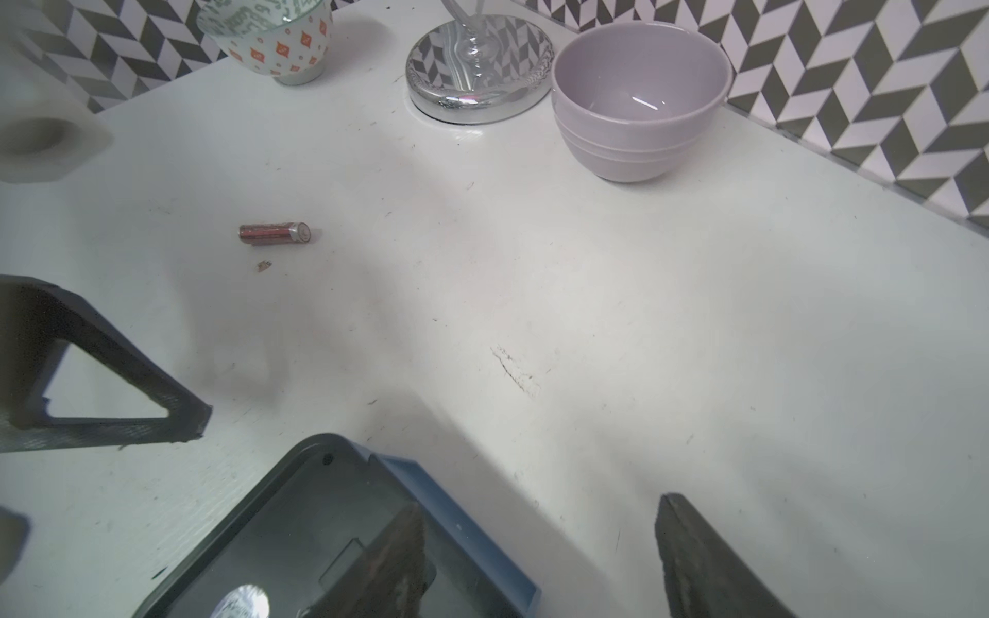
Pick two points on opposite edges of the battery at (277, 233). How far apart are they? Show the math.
True size ≈ 5.7 cm
Opposite edges: (238, 235), (311, 232)
Apparent size = sqrt((311 - 238)^2 + (235 - 232)^2) = 73 px
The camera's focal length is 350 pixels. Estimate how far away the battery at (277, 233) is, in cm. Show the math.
Distance from the camera = focal length * true size / apparent size = 350 * 5.7 / 73 = 27.3 cm
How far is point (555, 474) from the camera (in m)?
0.184
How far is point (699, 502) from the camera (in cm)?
17.5
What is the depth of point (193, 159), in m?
0.336
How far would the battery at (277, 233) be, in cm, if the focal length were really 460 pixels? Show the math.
Distance from the camera = focal length * true size / apparent size = 460 * 5.7 / 73 = 35.9 cm
